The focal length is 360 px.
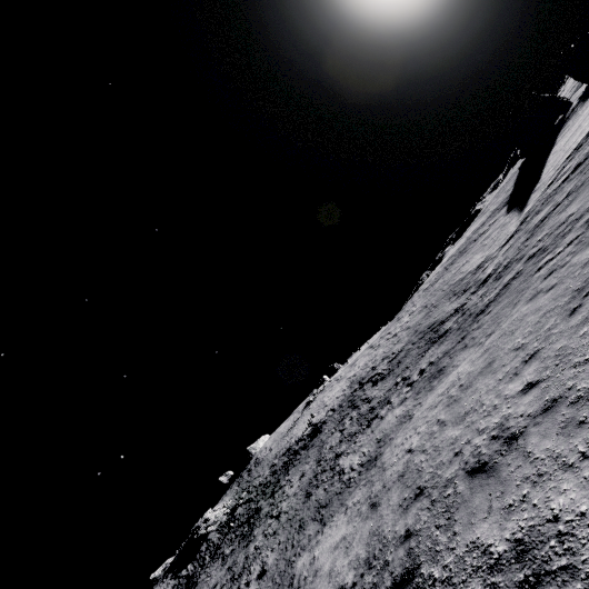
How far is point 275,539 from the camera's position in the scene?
2194cm

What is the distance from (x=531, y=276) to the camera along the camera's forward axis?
1151 cm

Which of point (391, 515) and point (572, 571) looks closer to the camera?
point (572, 571)

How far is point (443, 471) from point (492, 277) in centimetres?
1279

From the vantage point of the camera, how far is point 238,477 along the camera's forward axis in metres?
61.0

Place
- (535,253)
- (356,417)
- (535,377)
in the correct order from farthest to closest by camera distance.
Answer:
(356,417)
(535,253)
(535,377)

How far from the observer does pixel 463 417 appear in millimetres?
9054

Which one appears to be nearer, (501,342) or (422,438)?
(501,342)

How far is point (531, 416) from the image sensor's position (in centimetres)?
623

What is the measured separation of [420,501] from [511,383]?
11.1ft

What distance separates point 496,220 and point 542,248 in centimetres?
2201

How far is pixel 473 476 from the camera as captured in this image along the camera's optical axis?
6.72m

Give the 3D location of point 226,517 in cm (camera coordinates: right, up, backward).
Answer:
(-810, -2712, -4502)

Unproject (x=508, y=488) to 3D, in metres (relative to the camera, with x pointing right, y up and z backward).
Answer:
(3.39, -3.05, -5.53)

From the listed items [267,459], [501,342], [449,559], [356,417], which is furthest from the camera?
[267,459]

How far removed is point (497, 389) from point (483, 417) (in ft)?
2.63

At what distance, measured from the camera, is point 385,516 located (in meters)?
9.79

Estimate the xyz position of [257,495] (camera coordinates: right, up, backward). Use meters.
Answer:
(-3.87, -21.94, -40.16)

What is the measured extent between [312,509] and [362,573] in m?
11.5

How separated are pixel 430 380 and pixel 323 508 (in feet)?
27.5

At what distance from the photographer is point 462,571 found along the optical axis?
5.26 meters

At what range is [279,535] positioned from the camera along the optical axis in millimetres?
21706
